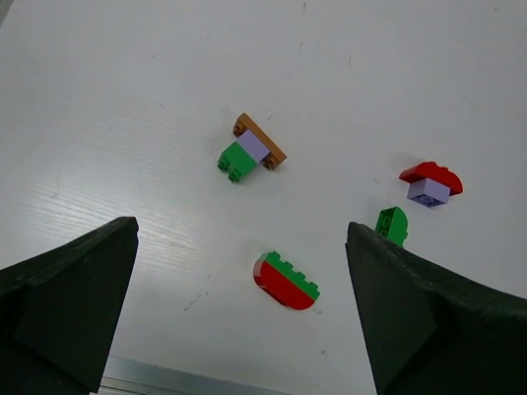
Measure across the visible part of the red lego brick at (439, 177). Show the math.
Real span ≈ 6.3 cm
Endpoints: (408, 168), (461, 184)
Span in pixels = √((461 − 408)² + (184 − 168)²) = 55 px
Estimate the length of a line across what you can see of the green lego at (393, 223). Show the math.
Real span ≈ 3.4 cm
Endpoints: (378, 217), (406, 229)
Span in pixels = √((406 − 378)² + (229 − 217)²) = 30 px
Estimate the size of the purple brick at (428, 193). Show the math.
Real span ≈ 4.1 cm
Endpoints: (410, 187), (447, 199)
Span in pixels = √((447 − 410)² + (199 − 187)²) = 39 px
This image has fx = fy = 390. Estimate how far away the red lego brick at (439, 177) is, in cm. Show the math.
Depth = focal length × real span ÷ span in pixels = 390 × 6.3 ÷ 55 = 44.7 cm
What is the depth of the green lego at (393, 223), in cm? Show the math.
Depth = focal length × real span ÷ span in pixels = 390 × 3.4 ÷ 30 = 44.2 cm
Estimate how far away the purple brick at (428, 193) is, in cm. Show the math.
Depth = focal length × real span ÷ span in pixels = 390 × 4.1 ÷ 39 = 41.0 cm
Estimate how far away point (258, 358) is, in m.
0.375
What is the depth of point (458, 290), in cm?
8.1
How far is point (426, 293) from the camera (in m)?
0.080
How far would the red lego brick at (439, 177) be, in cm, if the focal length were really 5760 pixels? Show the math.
Depth = focal length × real span ÷ span in pixels = 5760 × 6.3 ÷ 55 = 659.8 cm
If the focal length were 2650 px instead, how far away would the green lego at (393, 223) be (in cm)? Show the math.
Depth = focal length × real span ÷ span in pixels = 2650 × 3.4 ÷ 30 = 300.3 cm
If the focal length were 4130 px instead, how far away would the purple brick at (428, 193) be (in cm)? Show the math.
Depth = focal length × real span ÷ span in pixels = 4130 × 4.1 ÷ 39 = 434.2 cm
